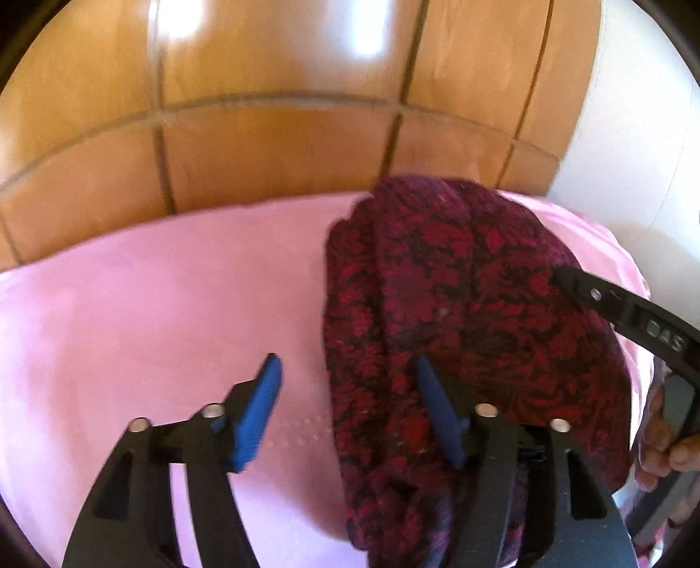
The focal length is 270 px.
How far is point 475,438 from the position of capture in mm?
64

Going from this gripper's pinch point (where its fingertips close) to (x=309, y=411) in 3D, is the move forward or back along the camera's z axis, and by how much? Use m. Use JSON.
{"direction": "forward", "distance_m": 0.046}

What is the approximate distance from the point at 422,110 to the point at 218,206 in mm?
391

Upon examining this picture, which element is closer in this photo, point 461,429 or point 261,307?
point 461,429

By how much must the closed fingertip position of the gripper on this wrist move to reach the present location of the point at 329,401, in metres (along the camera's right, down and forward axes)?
(-0.014, 0.045, 0.054)

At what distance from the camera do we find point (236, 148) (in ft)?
1.07

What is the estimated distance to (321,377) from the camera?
197 millimetres

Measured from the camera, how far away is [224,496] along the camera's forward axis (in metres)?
0.04

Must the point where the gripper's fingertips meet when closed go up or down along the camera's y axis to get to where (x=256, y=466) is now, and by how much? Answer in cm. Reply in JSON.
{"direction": "down", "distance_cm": 7.9}

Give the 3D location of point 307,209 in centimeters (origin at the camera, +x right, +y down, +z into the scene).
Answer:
(-6.1, -12.1, 37.8)

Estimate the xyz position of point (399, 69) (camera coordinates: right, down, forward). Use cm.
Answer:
(8.0, -35.7, 31.6)

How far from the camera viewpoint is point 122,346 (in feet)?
0.57

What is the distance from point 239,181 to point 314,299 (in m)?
0.26

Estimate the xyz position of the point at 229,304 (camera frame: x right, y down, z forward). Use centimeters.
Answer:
(-11.0, 1.2, 23.2)

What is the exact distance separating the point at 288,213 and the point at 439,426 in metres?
0.34

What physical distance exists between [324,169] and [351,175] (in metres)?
0.06

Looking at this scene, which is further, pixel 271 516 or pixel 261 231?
pixel 261 231

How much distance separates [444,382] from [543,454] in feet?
0.14

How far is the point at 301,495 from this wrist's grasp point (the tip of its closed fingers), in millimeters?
99

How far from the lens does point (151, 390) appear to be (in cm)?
15.8

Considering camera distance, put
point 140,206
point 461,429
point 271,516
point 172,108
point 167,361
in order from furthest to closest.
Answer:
1. point 140,206
2. point 172,108
3. point 167,361
4. point 271,516
5. point 461,429

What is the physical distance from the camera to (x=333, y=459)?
154mm

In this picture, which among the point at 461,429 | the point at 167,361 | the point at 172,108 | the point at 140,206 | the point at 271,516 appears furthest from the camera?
the point at 140,206

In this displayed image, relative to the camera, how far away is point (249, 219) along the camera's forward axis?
13.52 inches

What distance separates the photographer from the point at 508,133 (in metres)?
0.50

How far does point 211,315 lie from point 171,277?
80mm

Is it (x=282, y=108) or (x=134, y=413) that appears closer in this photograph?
(x=134, y=413)
